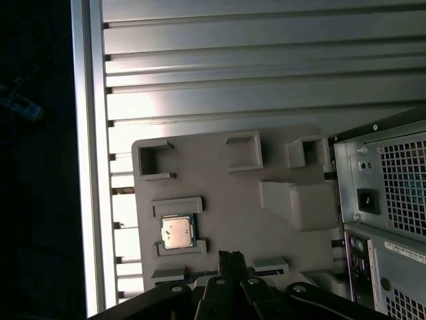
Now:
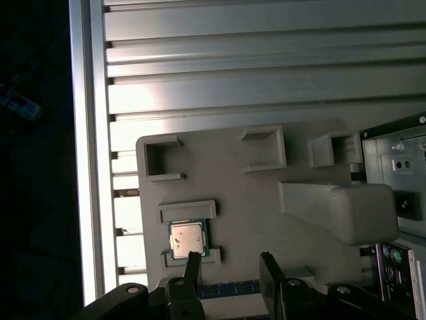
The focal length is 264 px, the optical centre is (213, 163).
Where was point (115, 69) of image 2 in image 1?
[113, 80]
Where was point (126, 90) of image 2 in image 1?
[124, 98]
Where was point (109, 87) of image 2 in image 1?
[108, 95]
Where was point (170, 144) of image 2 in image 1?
[161, 147]
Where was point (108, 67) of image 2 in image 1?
[107, 77]
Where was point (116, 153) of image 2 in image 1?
[114, 154]
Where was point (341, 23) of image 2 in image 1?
[316, 38]
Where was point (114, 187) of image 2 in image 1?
[112, 186]
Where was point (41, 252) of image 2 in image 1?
[42, 249]
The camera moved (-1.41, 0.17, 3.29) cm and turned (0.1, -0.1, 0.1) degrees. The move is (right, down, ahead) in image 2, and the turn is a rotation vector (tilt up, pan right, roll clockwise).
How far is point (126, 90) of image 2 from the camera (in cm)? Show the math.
In image 1: (124, 98)
Lens distortion: small
Corrected for the turn = (124, 98) rotated by (-0.1, 0.1, -0.1) degrees = (124, 99)
Parallax in y = 99 - 90 = 9 px, too small to triangulate
Estimated depth ≈ 27.9 cm
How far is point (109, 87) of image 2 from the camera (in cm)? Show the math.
In image 1: (108, 95)
Lens distortion: small
Corrected for the turn = (108, 95) rotated by (-0.1, 0.1, -0.1) degrees = (108, 96)
Parallax in y = 96 - 87 = 9 px, too small to triangulate
Estimated depth ≈ 27.9 cm
